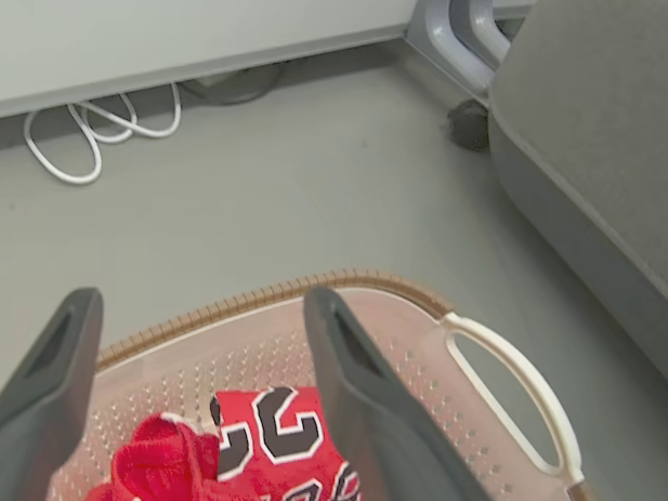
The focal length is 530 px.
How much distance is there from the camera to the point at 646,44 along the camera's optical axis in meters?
0.439

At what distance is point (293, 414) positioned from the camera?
0.307 metres

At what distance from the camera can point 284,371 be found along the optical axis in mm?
397

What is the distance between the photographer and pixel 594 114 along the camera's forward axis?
484mm

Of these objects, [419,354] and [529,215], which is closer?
[419,354]

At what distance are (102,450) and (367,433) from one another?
1.002ft

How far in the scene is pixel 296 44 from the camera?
670 millimetres

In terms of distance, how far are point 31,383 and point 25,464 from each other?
0.016m

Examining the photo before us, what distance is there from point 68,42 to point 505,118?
0.446m

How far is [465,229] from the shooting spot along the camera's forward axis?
639 millimetres

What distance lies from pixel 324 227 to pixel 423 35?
0.326 metres

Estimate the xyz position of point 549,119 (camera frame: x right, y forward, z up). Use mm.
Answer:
(188, 523, 117)

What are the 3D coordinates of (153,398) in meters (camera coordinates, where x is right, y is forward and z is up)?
(-0.118, 0.330, -0.098)

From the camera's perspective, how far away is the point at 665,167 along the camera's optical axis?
44.3 cm

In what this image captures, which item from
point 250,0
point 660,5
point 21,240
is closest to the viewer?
point 660,5

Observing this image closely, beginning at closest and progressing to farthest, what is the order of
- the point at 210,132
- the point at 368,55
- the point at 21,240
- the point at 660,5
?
the point at 660,5 < the point at 21,240 < the point at 210,132 < the point at 368,55

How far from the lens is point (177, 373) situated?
13.03 inches

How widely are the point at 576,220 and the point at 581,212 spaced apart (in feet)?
0.047

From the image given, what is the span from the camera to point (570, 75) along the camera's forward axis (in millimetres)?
498

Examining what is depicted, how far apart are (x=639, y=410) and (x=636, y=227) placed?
0.595 feet

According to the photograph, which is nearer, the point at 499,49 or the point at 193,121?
the point at 193,121

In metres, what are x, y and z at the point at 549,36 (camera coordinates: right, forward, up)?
(0.185, 0.512, 0.188)

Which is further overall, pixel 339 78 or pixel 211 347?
pixel 339 78
